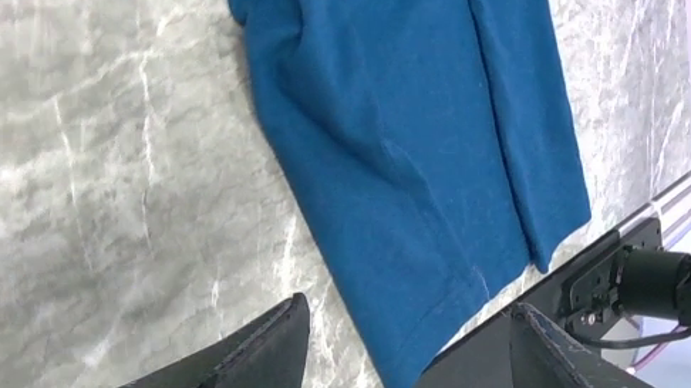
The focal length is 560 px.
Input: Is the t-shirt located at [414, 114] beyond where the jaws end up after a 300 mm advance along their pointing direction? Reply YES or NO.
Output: NO.
